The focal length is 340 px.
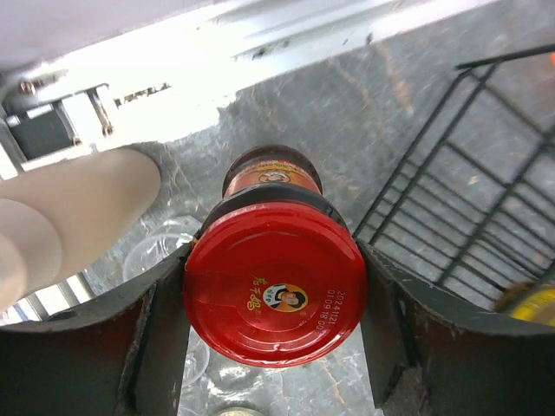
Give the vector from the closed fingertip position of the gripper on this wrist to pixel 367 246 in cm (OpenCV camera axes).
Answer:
(3.8, -0.4, -0.7)

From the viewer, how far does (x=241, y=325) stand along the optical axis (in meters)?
0.122

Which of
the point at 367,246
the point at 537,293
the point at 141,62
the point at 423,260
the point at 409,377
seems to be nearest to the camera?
the point at 409,377

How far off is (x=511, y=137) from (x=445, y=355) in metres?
0.331

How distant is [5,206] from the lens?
14.0 centimetres

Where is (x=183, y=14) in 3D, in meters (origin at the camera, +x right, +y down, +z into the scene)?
(-0.088, -0.173, 0.299)

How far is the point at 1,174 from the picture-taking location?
0.883ft

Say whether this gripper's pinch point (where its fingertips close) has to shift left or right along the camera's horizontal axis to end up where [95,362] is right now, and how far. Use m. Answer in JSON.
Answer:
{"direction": "left", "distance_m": 0.034}

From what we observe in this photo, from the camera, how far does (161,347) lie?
10.0cm

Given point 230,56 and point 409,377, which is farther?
point 230,56

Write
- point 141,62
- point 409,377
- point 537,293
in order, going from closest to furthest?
point 409,377 → point 537,293 → point 141,62

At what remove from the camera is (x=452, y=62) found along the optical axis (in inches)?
11.73

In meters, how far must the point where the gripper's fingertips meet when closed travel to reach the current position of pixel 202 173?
0.167

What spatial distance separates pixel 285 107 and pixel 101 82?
0.517ft

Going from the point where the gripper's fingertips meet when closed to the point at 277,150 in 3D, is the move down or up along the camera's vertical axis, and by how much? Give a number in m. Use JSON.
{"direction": "up", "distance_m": 0.054}

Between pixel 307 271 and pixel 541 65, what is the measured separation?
33.6 cm

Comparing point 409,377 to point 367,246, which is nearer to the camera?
point 409,377

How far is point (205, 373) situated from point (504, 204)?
0.349m

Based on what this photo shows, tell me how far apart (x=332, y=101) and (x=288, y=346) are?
224 mm

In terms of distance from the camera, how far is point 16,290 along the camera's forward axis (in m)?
0.132

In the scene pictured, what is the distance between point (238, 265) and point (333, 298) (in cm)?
3.5

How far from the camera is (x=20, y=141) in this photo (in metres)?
0.282

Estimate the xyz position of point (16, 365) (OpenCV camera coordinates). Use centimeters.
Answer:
(-3.9, 2.3, 4.9)

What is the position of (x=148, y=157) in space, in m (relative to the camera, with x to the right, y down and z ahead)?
(-0.109, -0.042, 0.275)

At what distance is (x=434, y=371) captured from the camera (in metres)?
0.073

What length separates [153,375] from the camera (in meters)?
0.093
